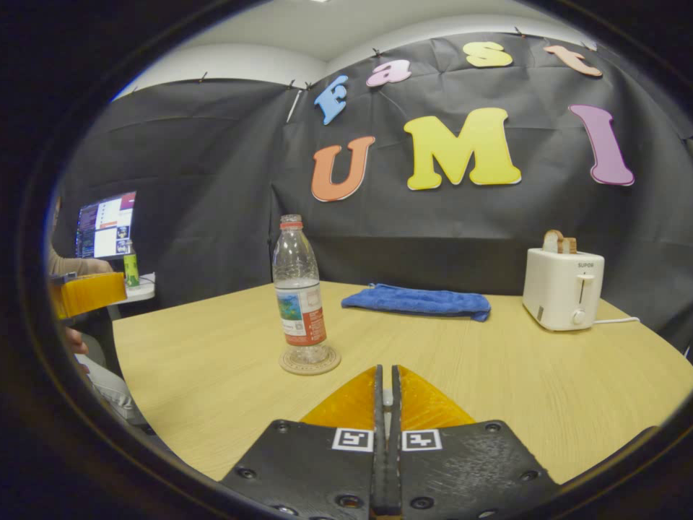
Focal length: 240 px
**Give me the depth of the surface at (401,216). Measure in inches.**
Roughly 28.4 inches

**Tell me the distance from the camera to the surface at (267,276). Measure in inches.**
Roughly 44.4 inches

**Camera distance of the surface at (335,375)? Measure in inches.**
Roughly 11.2 inches

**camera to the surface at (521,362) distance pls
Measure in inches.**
Roughly 9.0 inches

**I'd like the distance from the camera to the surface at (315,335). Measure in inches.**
Roughly 11.9 inches

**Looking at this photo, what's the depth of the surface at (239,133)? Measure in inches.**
Roughly 38.9 inches

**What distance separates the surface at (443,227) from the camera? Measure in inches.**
Roughly 24.9 inches

